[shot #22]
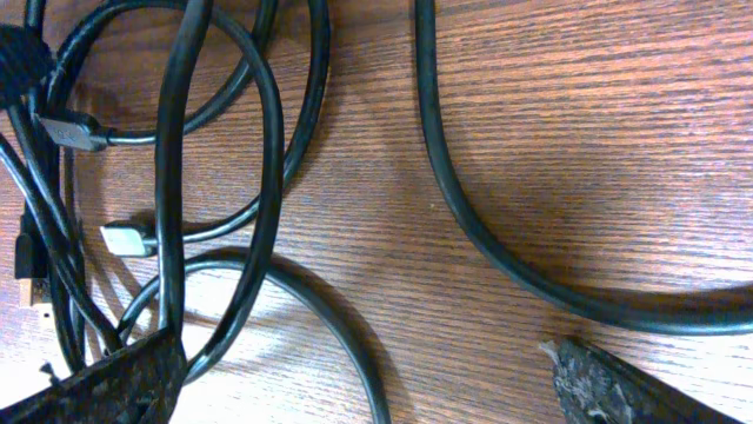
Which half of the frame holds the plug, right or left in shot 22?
left
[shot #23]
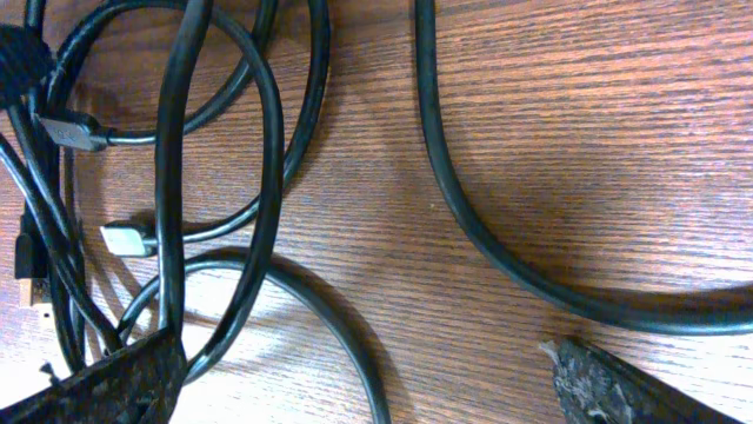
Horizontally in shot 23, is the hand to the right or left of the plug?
right
